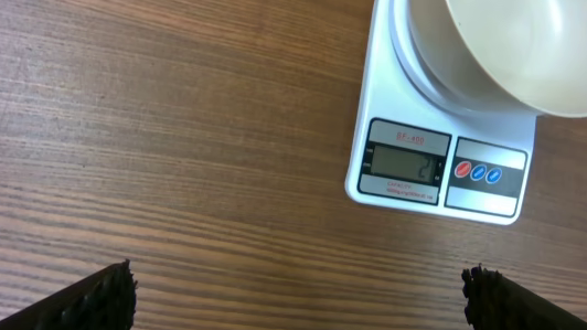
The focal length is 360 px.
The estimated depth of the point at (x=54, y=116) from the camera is 23.2 cm.
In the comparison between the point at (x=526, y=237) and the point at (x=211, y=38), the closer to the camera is the point at (x=211, y=38).
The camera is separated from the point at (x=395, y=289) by 27.6 cm.
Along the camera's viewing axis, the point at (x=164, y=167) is 24.4 cm out.
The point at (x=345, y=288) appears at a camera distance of 26.8 cm.
